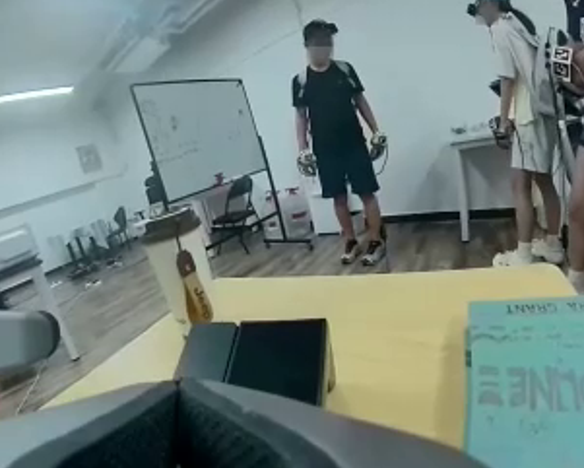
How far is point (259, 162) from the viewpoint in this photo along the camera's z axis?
275.5 cm

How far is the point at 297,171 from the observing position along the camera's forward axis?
3.494 meters

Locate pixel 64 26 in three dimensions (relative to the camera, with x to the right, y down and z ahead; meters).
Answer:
(-2.505, -2.651, 2.391)

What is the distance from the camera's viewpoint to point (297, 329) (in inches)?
8.91

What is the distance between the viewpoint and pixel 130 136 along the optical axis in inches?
172.91

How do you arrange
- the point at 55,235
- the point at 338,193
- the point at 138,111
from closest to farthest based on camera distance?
the point at 138,111 → the point at 338,193 → the point at 55,235

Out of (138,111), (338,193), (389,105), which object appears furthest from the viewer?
(389,105)

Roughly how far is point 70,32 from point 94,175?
2.561m

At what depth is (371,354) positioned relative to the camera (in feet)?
1.069

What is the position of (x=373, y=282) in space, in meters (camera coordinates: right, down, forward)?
(0.129, 0.075, 0.481)

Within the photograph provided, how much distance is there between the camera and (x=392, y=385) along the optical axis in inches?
10.91

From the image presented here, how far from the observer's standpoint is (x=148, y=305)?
7.634 feet

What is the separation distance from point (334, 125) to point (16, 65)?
4.175 metres

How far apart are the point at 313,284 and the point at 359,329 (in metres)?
0.153

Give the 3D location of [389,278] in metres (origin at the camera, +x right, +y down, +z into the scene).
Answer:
(0.154, 0.068, 0.482)

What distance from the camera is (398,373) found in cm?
29.0

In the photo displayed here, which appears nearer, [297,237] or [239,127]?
[239,127]

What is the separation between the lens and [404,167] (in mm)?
2855

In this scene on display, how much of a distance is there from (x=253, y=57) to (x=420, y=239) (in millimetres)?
2715

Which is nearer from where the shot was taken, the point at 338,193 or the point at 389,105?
the point at 338,193

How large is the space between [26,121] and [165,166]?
3890mm

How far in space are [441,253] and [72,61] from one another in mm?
4975

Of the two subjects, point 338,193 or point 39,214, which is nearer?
point 338,193
